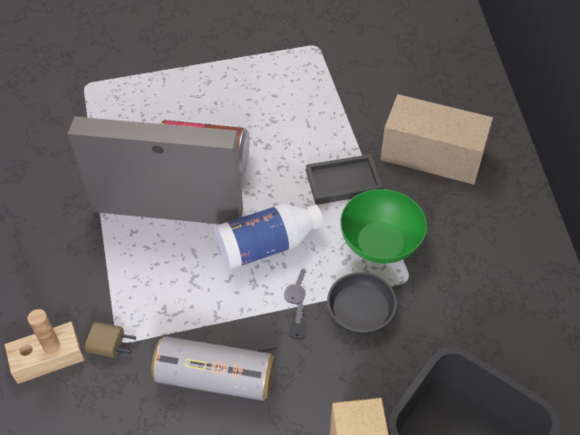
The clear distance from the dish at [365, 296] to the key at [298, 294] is 1.2 inches.
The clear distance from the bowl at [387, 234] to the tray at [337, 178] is 1.2 inches.
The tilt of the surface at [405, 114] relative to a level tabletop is 0 deg.
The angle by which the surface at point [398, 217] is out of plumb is 44 deg.
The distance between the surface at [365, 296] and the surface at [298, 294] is 3.3 inches.
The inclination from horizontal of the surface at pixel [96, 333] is 0 deg.
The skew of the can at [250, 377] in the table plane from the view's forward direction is 79 deg.
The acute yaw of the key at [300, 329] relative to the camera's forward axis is 7 deg.
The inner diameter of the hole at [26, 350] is 0.6 inches.
